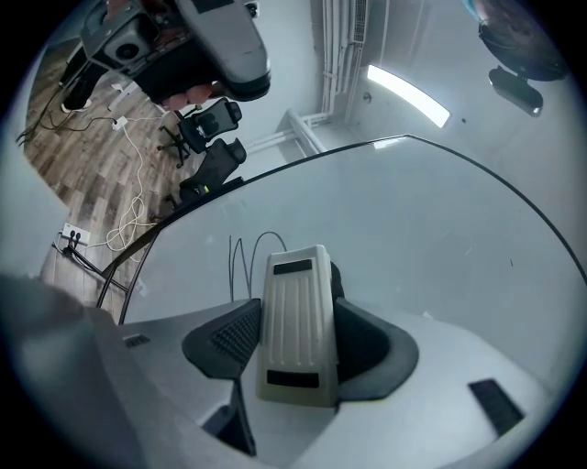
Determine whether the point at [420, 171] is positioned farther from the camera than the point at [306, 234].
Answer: Yes
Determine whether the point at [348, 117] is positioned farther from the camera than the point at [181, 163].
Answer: Yes
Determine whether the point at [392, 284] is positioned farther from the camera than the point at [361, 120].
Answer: No
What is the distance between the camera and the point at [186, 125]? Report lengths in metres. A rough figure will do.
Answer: Approximately 1.2 meters
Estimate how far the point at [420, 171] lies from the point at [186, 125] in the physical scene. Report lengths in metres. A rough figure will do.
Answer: Approximately 2.3 meters
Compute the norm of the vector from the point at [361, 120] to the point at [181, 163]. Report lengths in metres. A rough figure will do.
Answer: Approximately 3.1 meters
